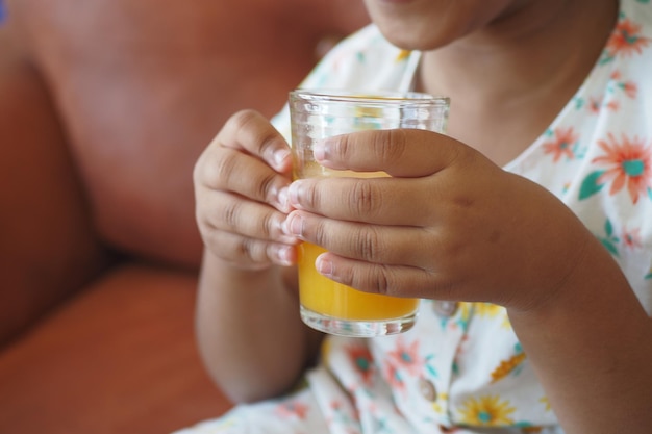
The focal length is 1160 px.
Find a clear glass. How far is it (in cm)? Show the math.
Pixel: (342, 121)
Edges: (346, 335), (358, 94)
Size in the image = √((358 − 346)² + (335 − 94)²) = 241 px
Actual size ≈ 9.8 cm
Depth = focal length × actual size / size in the image = 1160 × 9.8 / 241 = 47.2 cm
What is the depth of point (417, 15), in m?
0.514
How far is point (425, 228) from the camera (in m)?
0.448
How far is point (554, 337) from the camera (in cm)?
49.0
